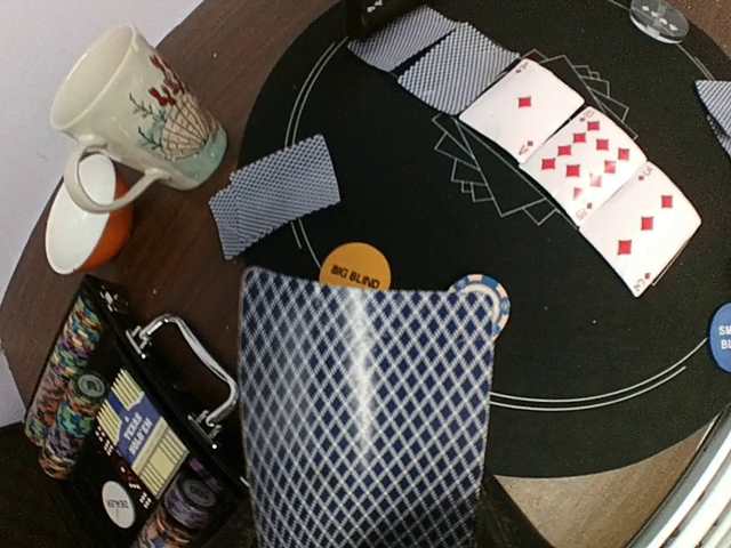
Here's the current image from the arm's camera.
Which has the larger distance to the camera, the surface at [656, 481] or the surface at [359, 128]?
the surface at [359, 128]

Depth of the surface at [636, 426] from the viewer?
7.7 inches

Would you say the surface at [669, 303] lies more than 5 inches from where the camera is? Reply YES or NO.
YES

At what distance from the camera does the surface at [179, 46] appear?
14.7 inches

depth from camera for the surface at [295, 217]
10.6 inches

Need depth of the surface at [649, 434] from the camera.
7.6 inches

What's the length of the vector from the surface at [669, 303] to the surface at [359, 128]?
10.2 inches

